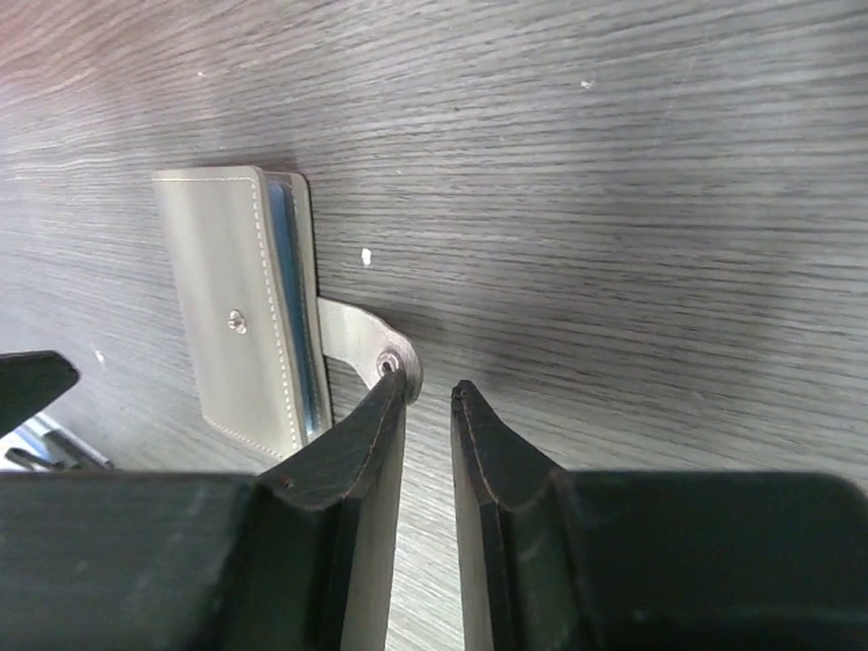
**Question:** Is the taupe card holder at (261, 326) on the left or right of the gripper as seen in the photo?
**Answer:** left

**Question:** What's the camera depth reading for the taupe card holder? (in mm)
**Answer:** 177 mm

